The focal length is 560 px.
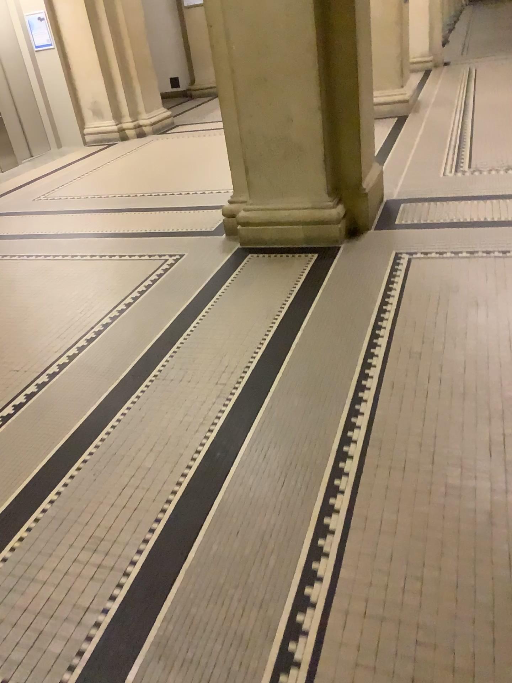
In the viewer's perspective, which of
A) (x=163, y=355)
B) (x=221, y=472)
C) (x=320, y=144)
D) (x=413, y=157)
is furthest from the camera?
(x=413, y=157)

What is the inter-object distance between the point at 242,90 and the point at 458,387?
2.28 m

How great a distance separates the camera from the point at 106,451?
2129mm

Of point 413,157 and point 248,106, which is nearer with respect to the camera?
point 248,106

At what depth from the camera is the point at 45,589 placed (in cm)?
161

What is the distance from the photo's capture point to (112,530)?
69.4 inches

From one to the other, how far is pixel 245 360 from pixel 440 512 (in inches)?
44.6

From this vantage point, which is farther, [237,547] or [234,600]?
[237,547]

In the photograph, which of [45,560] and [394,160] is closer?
[45,560]

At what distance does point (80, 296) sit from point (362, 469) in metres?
2.25

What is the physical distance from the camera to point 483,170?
4.43m

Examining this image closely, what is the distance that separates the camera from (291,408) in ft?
7.16

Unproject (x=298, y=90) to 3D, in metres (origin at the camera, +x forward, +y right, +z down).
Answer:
(3.25, 0.25, -1.40)

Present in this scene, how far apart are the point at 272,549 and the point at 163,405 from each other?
2.89 feet

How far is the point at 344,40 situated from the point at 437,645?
308cm

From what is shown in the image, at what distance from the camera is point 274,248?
12.0 ft

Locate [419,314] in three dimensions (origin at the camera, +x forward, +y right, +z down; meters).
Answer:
(2.66, 0.77, -0.09)

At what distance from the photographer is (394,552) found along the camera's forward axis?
156cm

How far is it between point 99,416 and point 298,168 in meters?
2.02

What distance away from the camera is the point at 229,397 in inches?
90.6

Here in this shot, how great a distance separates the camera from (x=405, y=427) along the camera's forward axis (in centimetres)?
200

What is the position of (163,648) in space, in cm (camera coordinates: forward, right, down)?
(141, -23, 79)

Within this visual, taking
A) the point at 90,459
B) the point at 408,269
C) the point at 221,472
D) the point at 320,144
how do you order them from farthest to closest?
the point at 320,144
the point at 408,269
the point at 90,459
the point at 221,472
